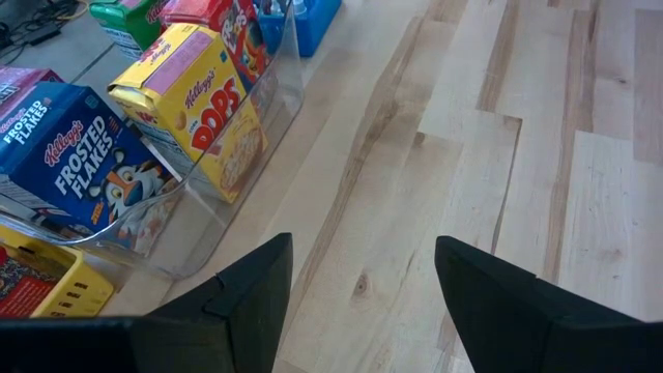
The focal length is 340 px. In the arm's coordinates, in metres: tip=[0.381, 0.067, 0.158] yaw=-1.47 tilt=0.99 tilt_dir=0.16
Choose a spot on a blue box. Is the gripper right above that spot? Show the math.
Blue box: pixel (81, 170)
Going straight down, the gripper lands at: (369, 346)
Error right in the image ≈ -0.178 m
Error up in the image ≈ 0.087 m
Image right, in the arm's axes = (cos(yaw), sin(yaw)) = (cos(-1.47), sin(-1.47)) = (0.101, -0.995)
Image up, in the arm's axes = (-sin(yaw), cos(yaw)) = (0.995, 0.101)
Move = error right · image right + error up · image up = -0.178 · (0.101, -0.995) + 0.087 · (0.995, 0.101) = (0.069, 0.186) m
Target = tip + move = (0.381, 0.067) + (0.069, 0.186) = (0.450, 0.253) m
Distance to move = √(0.069² + 0.186²) = 0.198 m
Lined up (within 0.02 m)? 0.198 ≥ 0.02, so no
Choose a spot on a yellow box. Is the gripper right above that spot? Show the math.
Yellow box: pixel (178, 92)
Going straight down, the gripper lands at: (369, 346)
Error right in the image ≈ -0.109 m
Error up in the image ≈ 0.122 m
Image right, in the arm's axes = (cos(yaw), sin(yaw)) = (cos(-1.47), sin(-1.47)) = (0.101, -0.995)
Image up, in the arm's axes = (-sin(yaw), cos(yaw)) = (0.995, 0.101)
Move = error right · image right + error up · image up = -0.109 · (0.101, -0.995) + 0.122 · (0.995, 0.101) = (0.110, 0.121) m
Target = tip + move = (0.381, 0.067) + (0.110, 0.121) = (0.491, 0.188) m
Distance to move = √(0.110² + 0.121²) = 0.164 m
Lined up (within 0.02 m)? 0.164 ≥ 0.02, so no
